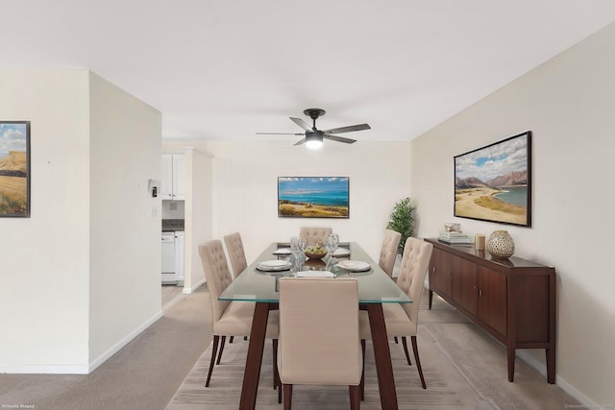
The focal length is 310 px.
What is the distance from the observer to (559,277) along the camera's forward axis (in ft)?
7.61

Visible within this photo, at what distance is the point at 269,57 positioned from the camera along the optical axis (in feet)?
7.76

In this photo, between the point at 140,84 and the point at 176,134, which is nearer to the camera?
the point at 140,84

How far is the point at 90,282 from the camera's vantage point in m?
2.58

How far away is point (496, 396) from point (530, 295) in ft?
2.50

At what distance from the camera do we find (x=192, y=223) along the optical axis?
4.75 meters

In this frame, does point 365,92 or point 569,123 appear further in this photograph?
point 365,92

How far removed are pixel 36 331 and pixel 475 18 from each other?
392 centimetres

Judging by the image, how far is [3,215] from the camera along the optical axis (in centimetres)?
252

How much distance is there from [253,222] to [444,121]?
3.45 m

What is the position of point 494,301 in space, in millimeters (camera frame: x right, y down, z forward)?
(1505, 782, 2512)

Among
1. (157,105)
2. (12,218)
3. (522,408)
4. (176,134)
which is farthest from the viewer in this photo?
(176,134)

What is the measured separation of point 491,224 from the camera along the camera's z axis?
3191mm

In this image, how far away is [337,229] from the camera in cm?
554

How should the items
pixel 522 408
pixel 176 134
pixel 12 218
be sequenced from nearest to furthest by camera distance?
pixel 522 408 → pixel 12 218 → pixel 176 134

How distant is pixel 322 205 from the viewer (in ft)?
18.1

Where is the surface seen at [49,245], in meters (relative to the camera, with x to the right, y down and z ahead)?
(-2.11, 0.33, 2.55)

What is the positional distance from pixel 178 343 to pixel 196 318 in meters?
0.64

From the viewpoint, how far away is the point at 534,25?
194cm

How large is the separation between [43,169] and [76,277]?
92cm

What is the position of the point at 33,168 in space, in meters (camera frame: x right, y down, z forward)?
(-2.23, -0.30, 2.54)

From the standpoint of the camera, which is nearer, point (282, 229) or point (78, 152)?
point (78, 152)

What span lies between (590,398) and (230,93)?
3729 millimetres
